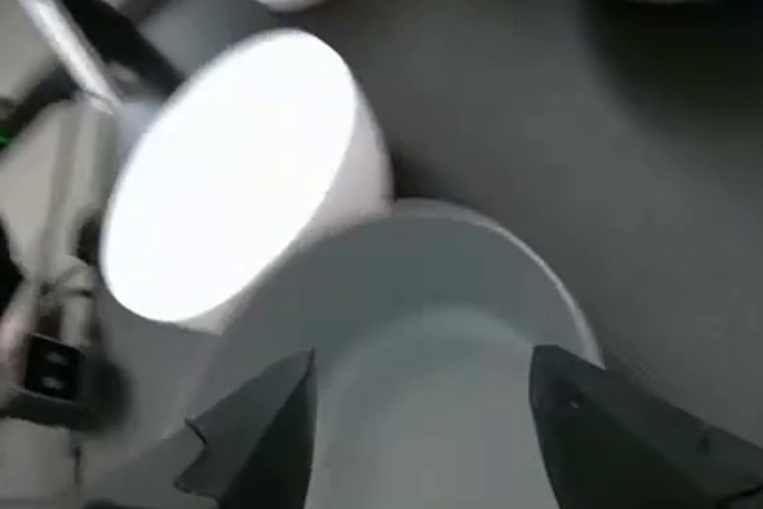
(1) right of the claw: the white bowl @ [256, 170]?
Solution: no
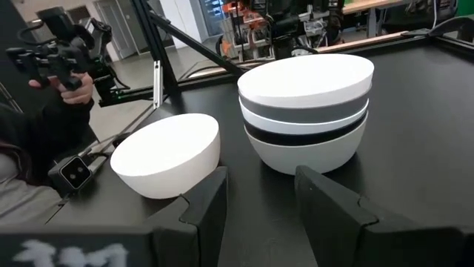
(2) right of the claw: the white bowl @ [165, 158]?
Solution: no
